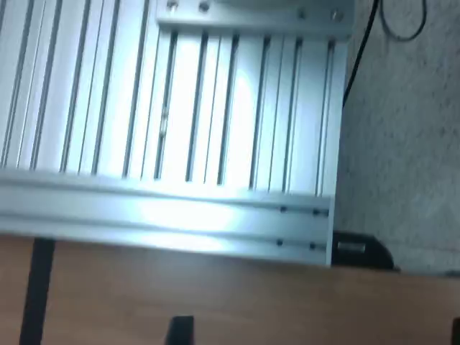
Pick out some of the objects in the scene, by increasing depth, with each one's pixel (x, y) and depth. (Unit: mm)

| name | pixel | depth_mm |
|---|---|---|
| silver aluminum slotted plate | [93, 89] | 432 |
| black plastic part | [39, 274] | 467 |
| black plastic part | [349, 249] | 741 |

